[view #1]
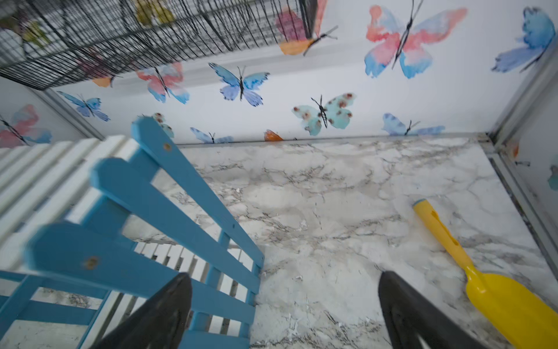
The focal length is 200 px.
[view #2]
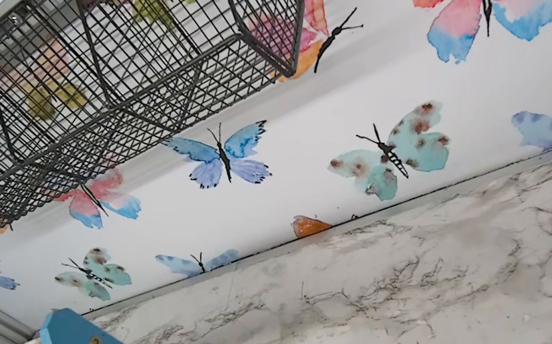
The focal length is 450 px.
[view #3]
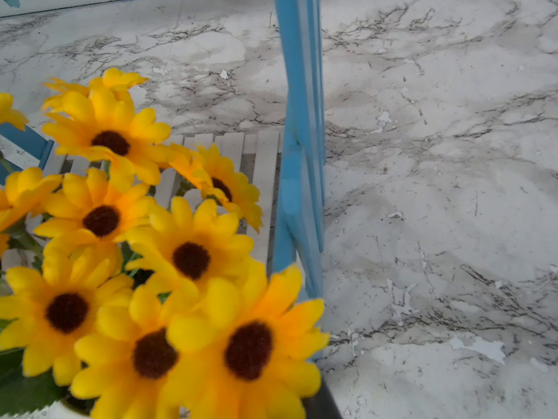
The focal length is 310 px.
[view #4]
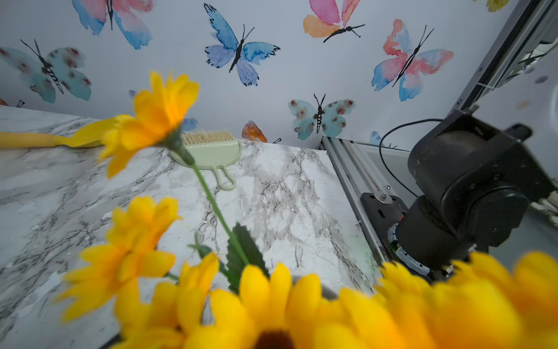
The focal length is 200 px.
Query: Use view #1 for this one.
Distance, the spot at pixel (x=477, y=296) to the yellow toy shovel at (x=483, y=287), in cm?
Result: 1.6cm
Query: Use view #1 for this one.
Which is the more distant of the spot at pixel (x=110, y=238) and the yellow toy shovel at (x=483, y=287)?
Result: the yellow toy shovel at (x=483, y=287)
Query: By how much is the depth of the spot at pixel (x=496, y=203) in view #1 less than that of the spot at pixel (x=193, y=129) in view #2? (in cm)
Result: 23.2cm
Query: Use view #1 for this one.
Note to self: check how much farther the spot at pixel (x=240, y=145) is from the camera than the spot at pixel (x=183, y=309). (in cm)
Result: 48.1cm
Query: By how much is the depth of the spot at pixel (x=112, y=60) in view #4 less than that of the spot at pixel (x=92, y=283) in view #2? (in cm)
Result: 39.3cm
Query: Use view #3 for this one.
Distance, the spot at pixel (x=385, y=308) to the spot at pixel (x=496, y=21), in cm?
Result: 29.0cm
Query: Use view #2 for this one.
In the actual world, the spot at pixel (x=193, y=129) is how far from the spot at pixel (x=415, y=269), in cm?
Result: 30.3cm
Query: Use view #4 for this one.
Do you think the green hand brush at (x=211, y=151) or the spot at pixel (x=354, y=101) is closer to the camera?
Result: the green hand brush at (x=211, y=151)
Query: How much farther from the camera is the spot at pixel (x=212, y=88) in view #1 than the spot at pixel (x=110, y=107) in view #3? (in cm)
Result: 37.2cm
